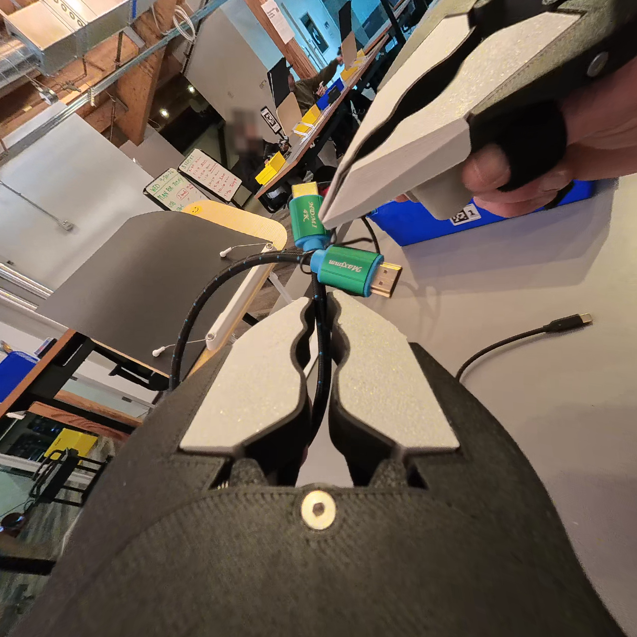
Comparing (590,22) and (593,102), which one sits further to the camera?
(593,102)

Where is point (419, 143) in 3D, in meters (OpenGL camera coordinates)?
(0.038, 0.065, -0.103)

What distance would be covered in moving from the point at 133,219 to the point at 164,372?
44.8 cm

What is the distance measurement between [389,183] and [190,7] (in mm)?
7450

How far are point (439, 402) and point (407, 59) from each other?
151 millimetres

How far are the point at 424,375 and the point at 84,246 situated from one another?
16.200 feet

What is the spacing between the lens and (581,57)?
0.081 metres

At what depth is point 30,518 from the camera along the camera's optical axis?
4253mm

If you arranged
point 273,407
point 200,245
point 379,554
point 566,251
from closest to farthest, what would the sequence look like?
point 379,554, point 273,407, point 566,251, point 200,245

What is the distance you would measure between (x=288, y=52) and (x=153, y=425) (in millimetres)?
5084

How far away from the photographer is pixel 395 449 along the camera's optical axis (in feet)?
0.205

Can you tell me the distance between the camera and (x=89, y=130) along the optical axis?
12.662ft

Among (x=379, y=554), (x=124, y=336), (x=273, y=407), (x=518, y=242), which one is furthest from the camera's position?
(x=124, y=336)

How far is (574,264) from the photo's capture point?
286 millimetres

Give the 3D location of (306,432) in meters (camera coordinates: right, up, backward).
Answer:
(-0.003, -0.032, -0.077)

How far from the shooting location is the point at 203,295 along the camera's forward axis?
0.171m

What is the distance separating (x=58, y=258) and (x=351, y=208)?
4855 millimetres

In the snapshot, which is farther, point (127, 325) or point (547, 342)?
point (127, 325)

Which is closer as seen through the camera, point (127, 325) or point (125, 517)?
point (125, 517)

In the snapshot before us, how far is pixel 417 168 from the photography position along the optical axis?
4.22 inches

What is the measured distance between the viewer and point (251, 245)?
19.64 inches

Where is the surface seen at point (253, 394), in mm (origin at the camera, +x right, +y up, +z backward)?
(-18, -21, -76)

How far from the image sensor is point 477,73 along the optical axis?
0.099 m
